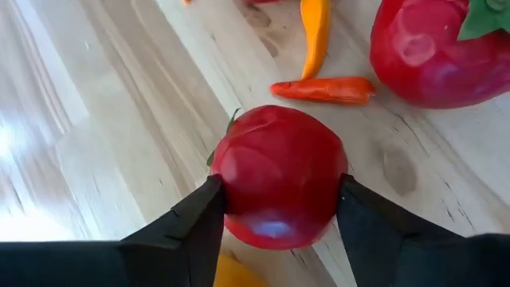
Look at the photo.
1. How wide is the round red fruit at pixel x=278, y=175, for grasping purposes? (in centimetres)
5.0
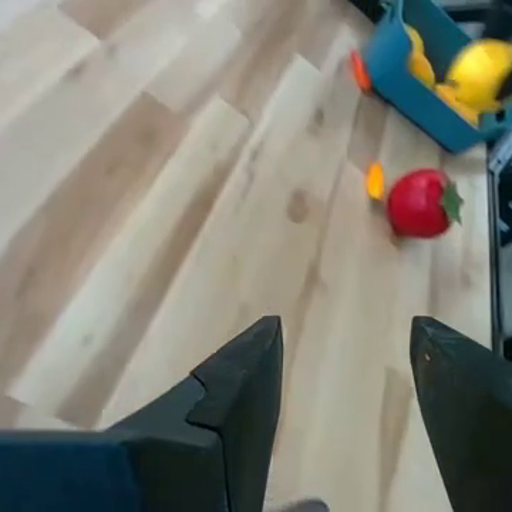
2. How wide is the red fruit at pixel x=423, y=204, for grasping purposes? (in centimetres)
6.7
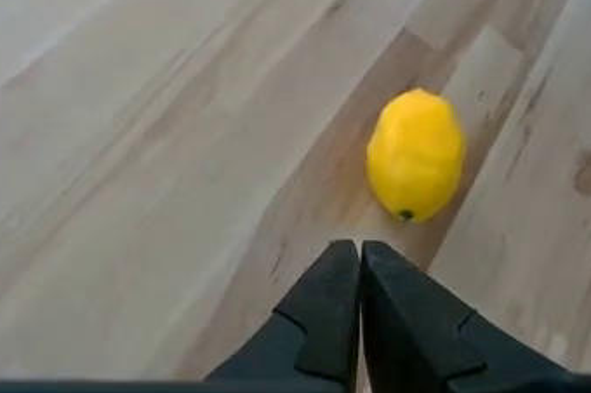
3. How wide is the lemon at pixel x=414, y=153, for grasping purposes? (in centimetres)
4.7
